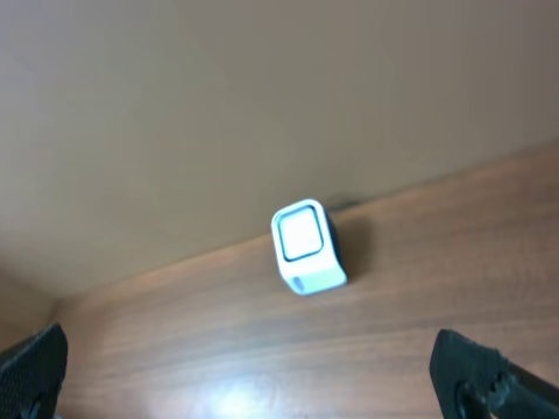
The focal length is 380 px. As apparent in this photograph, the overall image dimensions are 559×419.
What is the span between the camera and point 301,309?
1.975ft

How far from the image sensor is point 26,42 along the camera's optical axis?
0.466m

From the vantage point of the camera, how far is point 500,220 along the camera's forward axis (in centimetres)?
52.6

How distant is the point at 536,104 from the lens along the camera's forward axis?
51.2 cm

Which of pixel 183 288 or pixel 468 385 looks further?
pixel 183 288

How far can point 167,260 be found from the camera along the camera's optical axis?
2.771 ft

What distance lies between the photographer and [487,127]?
0.542 meters

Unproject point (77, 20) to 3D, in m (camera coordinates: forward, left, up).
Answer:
(0.442, 0.249, 0.233)

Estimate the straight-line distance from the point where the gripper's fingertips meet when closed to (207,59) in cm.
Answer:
45.5

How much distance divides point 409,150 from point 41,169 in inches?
24.66

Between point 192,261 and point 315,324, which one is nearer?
point 315,324

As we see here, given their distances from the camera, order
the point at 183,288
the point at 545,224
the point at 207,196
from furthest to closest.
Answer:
1. the point at 183,288
2. the point at 207,196
3. the point at 545,224

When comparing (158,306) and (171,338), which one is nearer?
(171,338)

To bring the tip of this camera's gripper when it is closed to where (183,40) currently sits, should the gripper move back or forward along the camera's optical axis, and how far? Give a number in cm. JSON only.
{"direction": "forward", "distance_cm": 36.7}

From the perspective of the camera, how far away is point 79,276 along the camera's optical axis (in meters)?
0.924

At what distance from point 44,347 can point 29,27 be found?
523 mm

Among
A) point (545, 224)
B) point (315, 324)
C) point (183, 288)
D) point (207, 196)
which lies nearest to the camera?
point (545, 224)

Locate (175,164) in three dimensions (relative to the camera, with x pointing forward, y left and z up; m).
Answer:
(0.623, 0.176, 0.075)

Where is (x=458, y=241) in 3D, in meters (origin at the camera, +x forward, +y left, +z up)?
(0.539, -0.244, -0.044)

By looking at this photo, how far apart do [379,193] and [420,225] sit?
0.095 m

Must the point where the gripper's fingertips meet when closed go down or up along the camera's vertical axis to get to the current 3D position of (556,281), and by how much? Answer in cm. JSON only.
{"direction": "down", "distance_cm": 4.6}

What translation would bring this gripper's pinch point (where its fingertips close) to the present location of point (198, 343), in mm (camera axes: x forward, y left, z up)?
(573, 138, -207)

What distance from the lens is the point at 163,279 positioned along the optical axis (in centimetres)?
83.6

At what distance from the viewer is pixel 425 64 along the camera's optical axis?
47.7 centimetres

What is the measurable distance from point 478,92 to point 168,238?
23.58 inches

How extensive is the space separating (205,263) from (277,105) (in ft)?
1.324

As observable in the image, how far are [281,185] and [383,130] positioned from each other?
0.621 ft
